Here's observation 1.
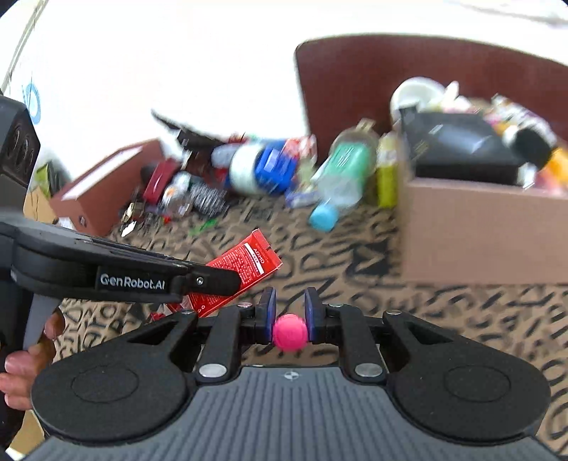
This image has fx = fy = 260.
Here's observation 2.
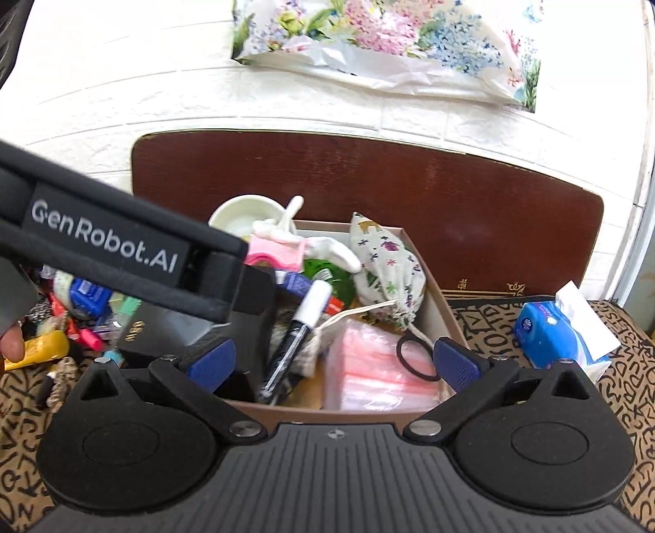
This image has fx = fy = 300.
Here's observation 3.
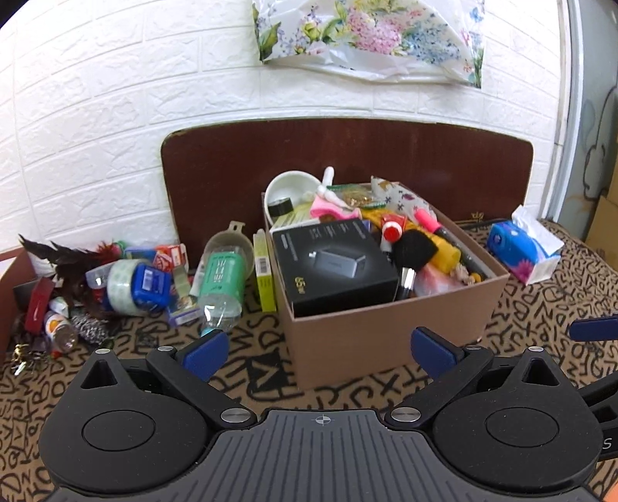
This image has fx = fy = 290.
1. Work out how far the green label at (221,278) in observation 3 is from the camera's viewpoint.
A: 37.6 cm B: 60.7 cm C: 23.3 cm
A: 37.6 cm
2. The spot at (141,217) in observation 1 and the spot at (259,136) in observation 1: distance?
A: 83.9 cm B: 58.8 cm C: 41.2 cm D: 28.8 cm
D: 28.8 cm
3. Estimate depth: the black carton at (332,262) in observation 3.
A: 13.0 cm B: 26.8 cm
B: 26.8 cm
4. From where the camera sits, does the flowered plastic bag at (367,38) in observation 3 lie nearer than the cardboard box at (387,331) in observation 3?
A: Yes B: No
B: No
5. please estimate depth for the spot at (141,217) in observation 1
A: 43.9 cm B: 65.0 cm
A: 43.9 cm
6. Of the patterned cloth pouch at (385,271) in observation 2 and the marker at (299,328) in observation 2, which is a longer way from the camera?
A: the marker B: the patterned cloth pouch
B: the patterned cloth pouch
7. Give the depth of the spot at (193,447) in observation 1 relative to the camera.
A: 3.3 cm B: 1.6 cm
A: 3.3 cm
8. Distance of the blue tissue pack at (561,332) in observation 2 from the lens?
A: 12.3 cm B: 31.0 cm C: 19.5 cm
B: 31.0 cm
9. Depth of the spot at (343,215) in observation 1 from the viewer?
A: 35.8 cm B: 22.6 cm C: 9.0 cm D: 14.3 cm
A: 35.8 cm
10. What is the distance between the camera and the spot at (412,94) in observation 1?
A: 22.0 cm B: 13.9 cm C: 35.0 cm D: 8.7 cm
C: 35.0 cm
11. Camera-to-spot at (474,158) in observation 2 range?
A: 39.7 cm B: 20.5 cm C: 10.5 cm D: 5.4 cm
A: 39.7 cm
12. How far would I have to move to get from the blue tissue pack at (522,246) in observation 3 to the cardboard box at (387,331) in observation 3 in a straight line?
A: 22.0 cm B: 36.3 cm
B: 36.3 cm
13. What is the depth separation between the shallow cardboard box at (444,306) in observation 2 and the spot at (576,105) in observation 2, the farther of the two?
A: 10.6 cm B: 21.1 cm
A: 10.6 cm
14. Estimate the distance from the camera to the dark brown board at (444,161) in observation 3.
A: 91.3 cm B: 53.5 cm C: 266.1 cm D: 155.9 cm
B: 53.5 cm
